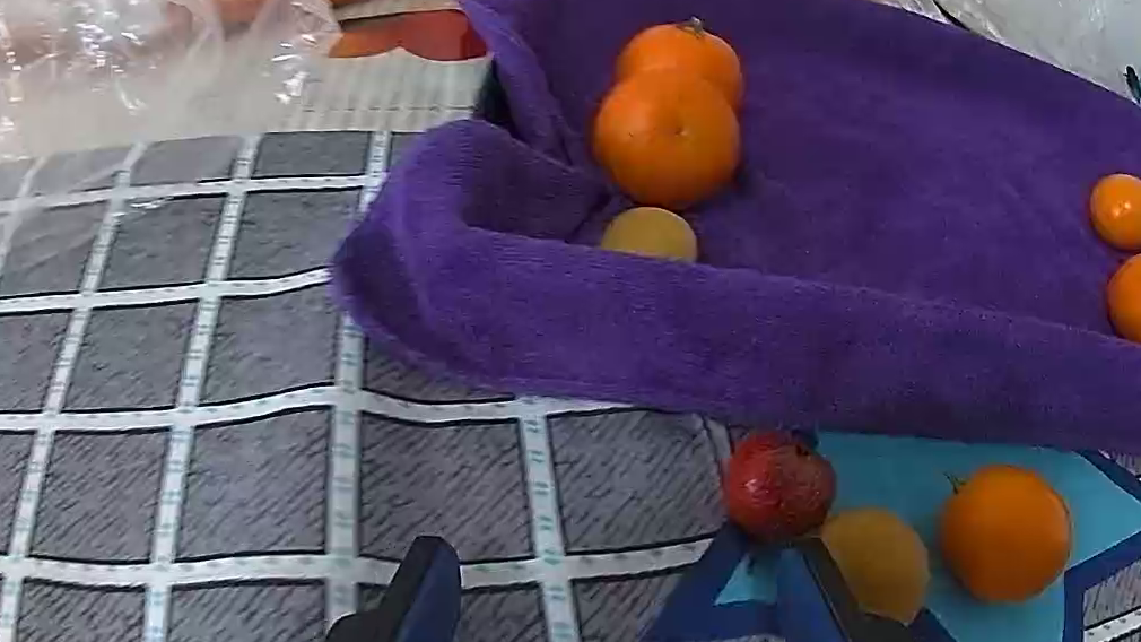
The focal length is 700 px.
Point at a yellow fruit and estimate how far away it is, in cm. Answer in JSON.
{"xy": [880, 562], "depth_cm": 12.3}
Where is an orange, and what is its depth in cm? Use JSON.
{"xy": [1007, 531], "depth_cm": 12.9}
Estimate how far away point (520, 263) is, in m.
0.134
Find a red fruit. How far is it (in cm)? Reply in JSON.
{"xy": [776, 485], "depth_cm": 13.2}
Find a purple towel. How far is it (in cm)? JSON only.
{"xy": [856, 267], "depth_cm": 19.4}
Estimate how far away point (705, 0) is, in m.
0.262
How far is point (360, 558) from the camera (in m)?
0.124
